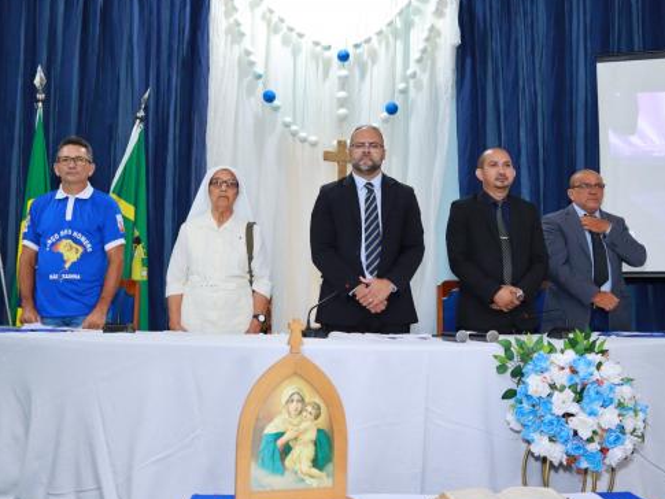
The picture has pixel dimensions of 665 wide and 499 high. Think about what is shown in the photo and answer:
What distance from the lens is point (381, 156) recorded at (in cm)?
324

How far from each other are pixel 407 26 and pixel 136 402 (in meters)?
3.27

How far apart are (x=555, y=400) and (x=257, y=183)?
3.17 metres

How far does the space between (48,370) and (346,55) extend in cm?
285

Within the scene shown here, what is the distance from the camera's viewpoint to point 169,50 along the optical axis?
4.58 m

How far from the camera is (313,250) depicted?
3.13 meters

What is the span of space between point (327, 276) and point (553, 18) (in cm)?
284

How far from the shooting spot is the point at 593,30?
193 inches

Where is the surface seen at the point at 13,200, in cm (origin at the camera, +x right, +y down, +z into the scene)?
(-178, -27, 439)

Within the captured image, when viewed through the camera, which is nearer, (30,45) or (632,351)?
(632,351)

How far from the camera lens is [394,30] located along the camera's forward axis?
4.75m

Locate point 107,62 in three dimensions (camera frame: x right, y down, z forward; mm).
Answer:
(-1315, -1096, 4570)

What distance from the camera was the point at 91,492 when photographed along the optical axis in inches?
90.0

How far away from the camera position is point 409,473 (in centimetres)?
220

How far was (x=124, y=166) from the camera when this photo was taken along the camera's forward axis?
14.2 ft

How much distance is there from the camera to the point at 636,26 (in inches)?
191

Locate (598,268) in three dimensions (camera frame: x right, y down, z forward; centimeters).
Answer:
(122, 9, 352)

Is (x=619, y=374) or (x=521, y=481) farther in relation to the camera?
(x=521, y=481)

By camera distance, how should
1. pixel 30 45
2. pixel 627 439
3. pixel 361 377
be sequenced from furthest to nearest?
pixel 30 45 > pixel 361 377 > pixel 627 439

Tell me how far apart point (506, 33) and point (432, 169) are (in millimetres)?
1028

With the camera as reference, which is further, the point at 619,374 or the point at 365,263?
the point at 365,263

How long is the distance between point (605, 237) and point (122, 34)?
2.95 m

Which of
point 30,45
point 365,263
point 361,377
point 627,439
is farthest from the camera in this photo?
point 30,45
